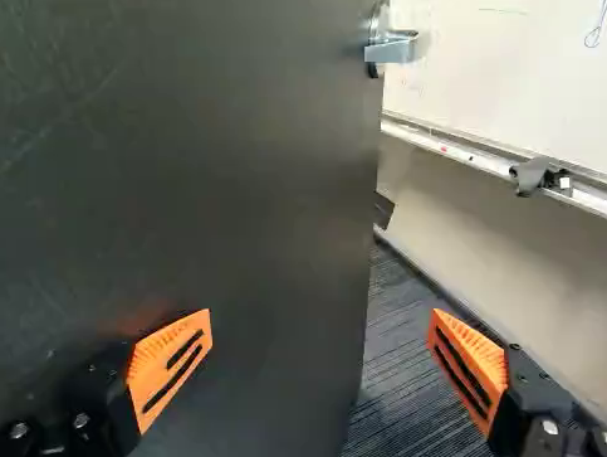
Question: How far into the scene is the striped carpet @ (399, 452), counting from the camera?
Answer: 82.3 centimeters

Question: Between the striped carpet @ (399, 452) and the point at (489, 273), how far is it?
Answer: 72.9 centimeters

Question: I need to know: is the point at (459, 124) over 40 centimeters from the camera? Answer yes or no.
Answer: yes

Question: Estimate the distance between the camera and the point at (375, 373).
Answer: 104.5 centimeters

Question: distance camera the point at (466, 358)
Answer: 13.1 centimeters

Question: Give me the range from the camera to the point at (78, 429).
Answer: 9.6 centimeters

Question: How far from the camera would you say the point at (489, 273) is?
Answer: 114.0 centimeters

